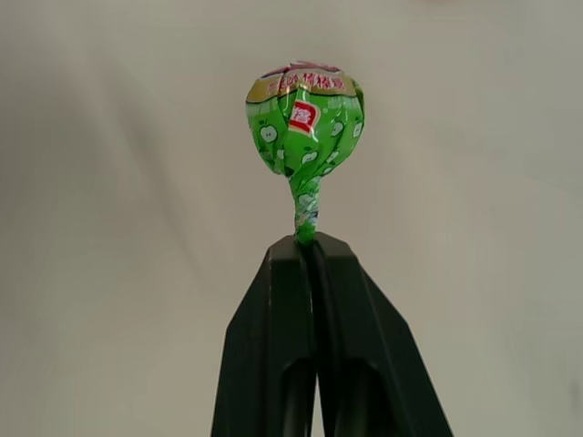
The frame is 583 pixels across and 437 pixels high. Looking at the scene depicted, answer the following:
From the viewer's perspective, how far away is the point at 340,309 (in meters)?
0.065

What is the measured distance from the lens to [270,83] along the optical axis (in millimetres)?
96

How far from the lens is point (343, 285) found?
0.230 feet

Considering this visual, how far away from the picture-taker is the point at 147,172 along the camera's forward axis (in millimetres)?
188

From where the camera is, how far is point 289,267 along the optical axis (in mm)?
78

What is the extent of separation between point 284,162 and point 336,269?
0.035 m

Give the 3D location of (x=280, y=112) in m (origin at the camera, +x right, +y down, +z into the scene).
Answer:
(-0.002, -0.027, 0.092)

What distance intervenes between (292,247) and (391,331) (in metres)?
0.036

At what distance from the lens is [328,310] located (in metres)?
0.066

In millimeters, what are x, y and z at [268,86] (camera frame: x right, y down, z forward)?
(-5, -35, 96)

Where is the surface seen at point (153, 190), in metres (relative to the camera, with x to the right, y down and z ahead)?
(-0.068, -0.013, 0.184)

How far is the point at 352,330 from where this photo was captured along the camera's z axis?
6.2 centimetres

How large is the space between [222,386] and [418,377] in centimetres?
3.3

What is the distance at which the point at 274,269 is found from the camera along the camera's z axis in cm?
7.7

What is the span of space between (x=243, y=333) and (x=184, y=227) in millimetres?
118

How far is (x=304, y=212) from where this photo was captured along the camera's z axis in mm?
98
